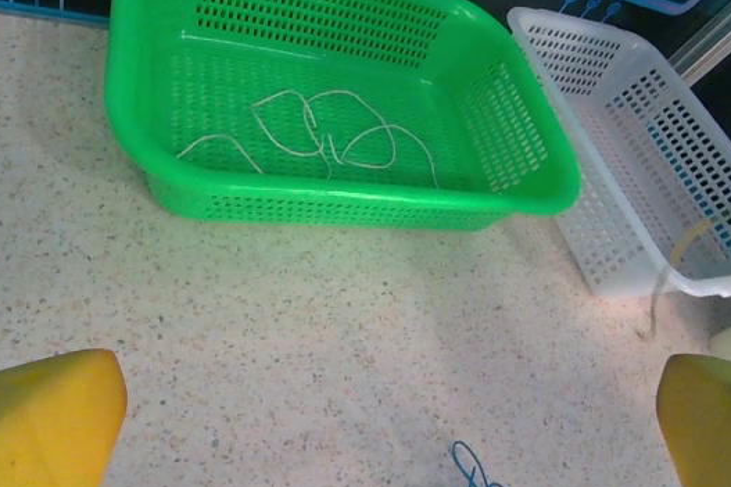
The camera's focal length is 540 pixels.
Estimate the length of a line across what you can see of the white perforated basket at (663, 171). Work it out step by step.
True size ≈ 33.4 cm
Edges: (507, 15), (722, 294)
Size in pixels = √((722 - 507)² + (294 - 15)²) = 352 px
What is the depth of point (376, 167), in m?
0.490
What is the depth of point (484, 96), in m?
0.565
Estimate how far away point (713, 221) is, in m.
0.622
